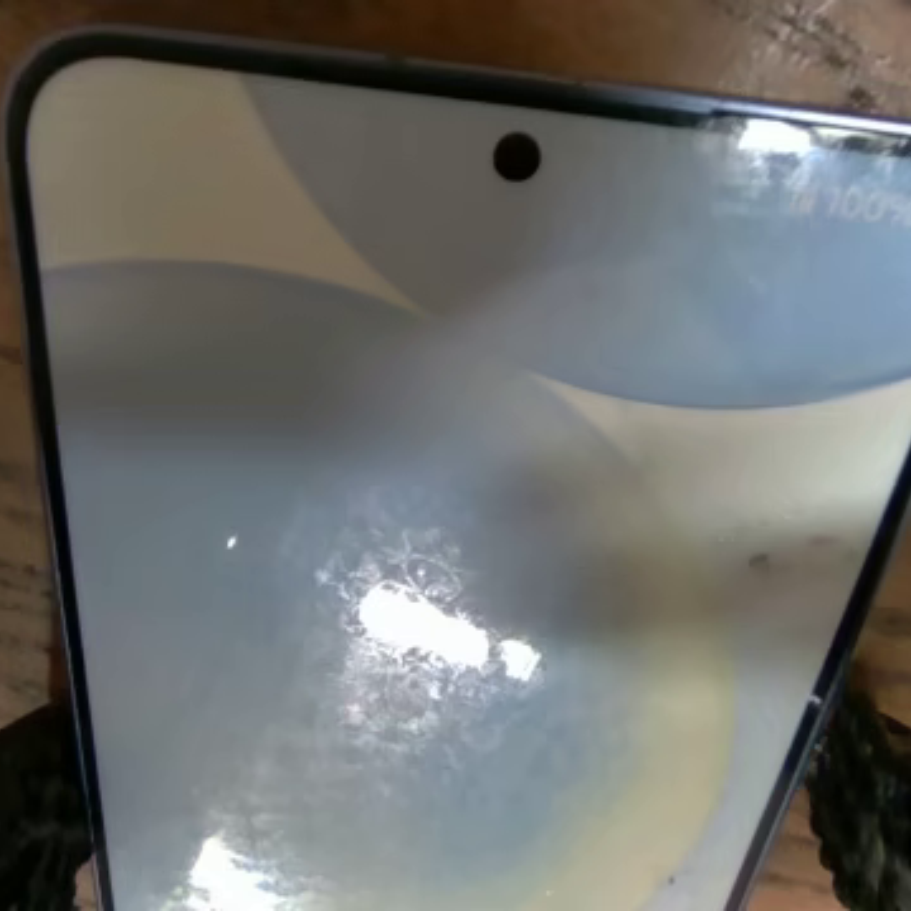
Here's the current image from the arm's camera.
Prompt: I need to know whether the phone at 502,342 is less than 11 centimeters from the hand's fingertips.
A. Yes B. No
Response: A.

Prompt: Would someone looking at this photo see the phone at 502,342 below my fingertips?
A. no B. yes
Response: A.

